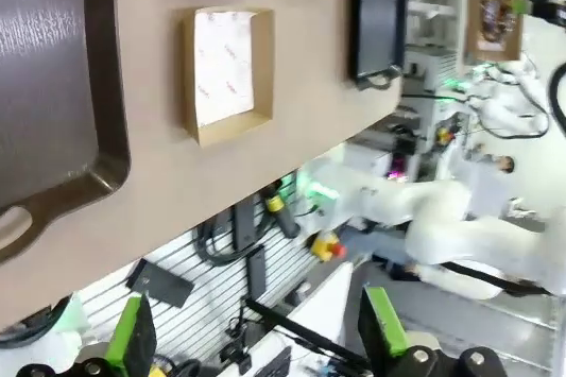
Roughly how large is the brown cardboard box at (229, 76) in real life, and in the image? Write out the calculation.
True size: about 15.3 cm
Opposite edges: (228, 8), (231, 138)
Size in the image = sqrt((231 - 228)^2 + (138 - 8)^2) = 130 px
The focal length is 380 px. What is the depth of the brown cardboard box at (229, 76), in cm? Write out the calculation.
Depth = focal length * true size / size in the image = 380 * 15.3 / 130 = 44.7 cm
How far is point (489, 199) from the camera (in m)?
2.76
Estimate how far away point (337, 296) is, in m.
1.33
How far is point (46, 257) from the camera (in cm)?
31.7
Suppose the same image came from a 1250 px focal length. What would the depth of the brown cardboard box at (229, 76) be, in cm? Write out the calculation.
Depth = focal length * true size / size in the image = 1250 * 15.3 / 130 = 147.1 cm
